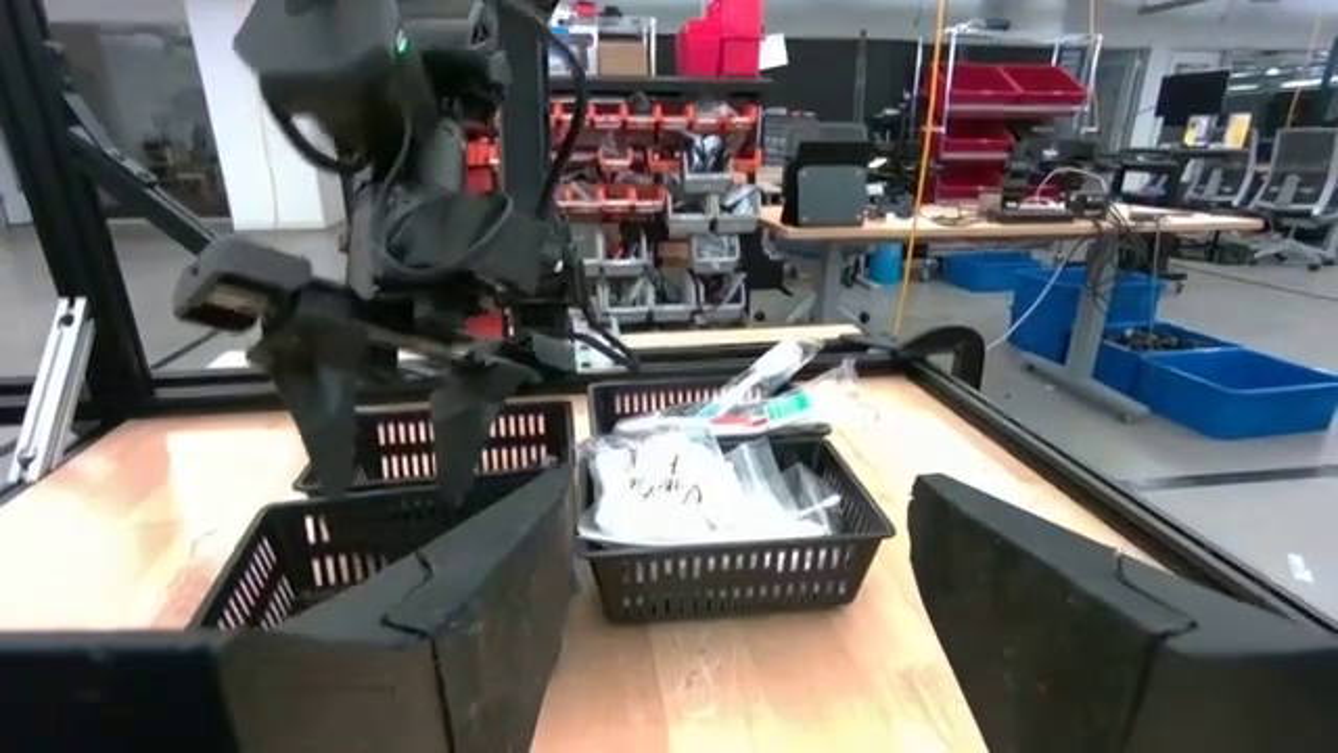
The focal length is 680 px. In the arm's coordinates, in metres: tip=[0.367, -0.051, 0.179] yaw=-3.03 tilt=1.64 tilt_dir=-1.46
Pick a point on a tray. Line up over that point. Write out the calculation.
Tray: at (711, 553)
Going straight down, the gripper lands: below the picture
Error right in the picture ≈ 0.007 m
Error up in the picture ≈ 0.185 m
Picture right, in the arm's axes = (cos(yaw), sin(yaw)) = (cos(-3.03), sin(-3.03)) = (-0.994, -0.111)
Picture up, in the arm's axes = (-sin(yaw), cos(yaw)) = (0.111, -0.994)
Move = error right · picture right + error up · picture up = 0.007 · (-0.994, -0.111) + 0.185 · (0.111, -0.994) = (0.014, -0.185) m
Goal = tip + move = (0.367, -0.051) + (0.014, -0.185) = (0.381, -0.236) m
Distance to move = √(0.014² + (-0.185)²) = 0.186 m
Lined up before moving (within 0.02 m)? 0.186 ≥ 0.02, so no
